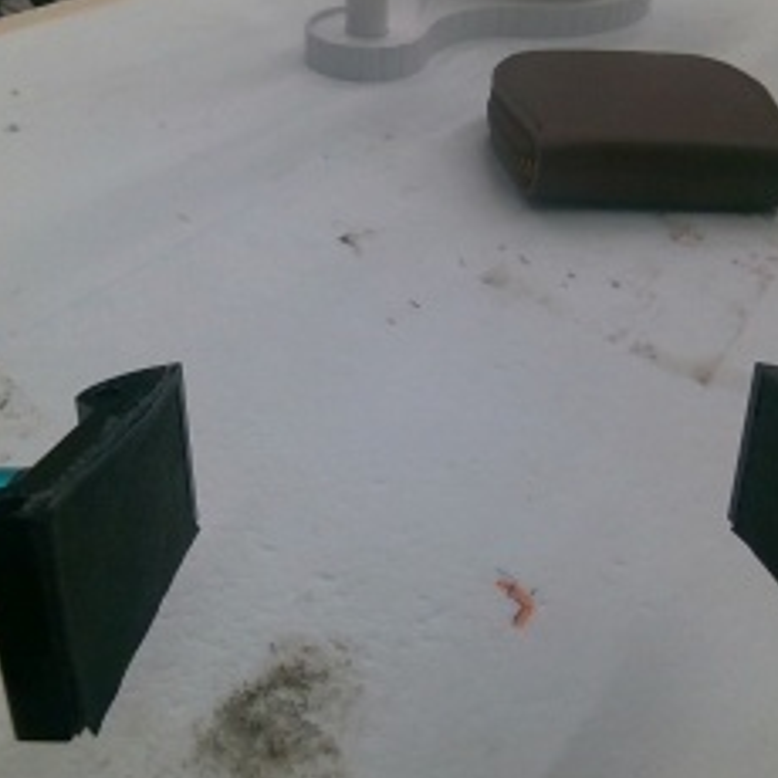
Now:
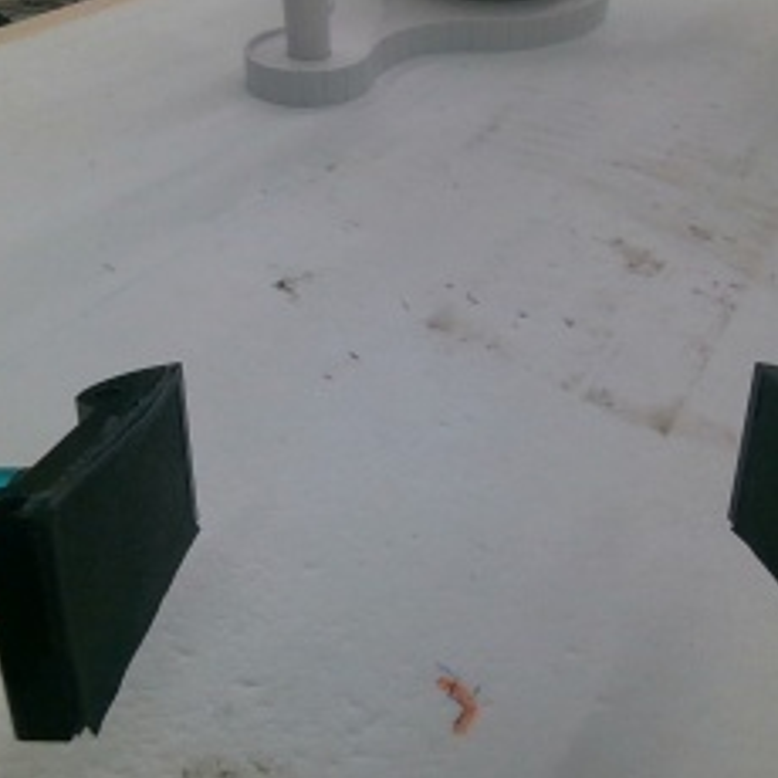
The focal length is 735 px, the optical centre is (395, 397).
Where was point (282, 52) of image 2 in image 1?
[341, 29]
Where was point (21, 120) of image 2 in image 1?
[93, 83]
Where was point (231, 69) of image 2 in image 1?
[290, 44]
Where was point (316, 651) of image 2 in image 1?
[387, 551]
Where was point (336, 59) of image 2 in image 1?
[393, 37]
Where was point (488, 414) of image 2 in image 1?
[540, 360]
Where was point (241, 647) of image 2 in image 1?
[319, 545]
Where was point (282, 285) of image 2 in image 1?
[346, 240]
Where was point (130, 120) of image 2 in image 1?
[195, 87]
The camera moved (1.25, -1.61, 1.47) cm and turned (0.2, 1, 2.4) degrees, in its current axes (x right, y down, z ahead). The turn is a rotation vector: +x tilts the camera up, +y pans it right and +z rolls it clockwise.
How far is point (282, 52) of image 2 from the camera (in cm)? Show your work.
In image 1: (341, 29)
Lens distortion: small
Corrected for the turn = (341, 29) rotated by (-0.2, -1, -2.4) degrees = (313, 34)
Parallax in x = 313 - 282 = 31 px
Pixels from centre = 313 - 395 = -82 px
Depth = (focal length * move right - pixels from centre * move ahead) / parallax = (735 * 1.25 - (-82) * 1.47) / 31 = (918.75 - (-120.54)) / 31 = 1039.29 / 31 = 33.5 cm
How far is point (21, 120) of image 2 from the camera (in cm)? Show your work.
In image 1: (93, 83)
Lens distortion: small
Corrected for the turn = (93, 83) rotated by (-0.2, -1, -2.4) degrees = (65, 97)
Parallax in x = 65 - 21 = 44 px
Pixels from centre = 65 - 395 = -330 px
Depth = (focal length * move right - pixels from centre * move ahead) / parallax = (735 * 1.25 - (-330) * 1.47) / 44 = (918.75 - (-485.1)) / 44 = 1403.85 / 44 = 31.9 cm
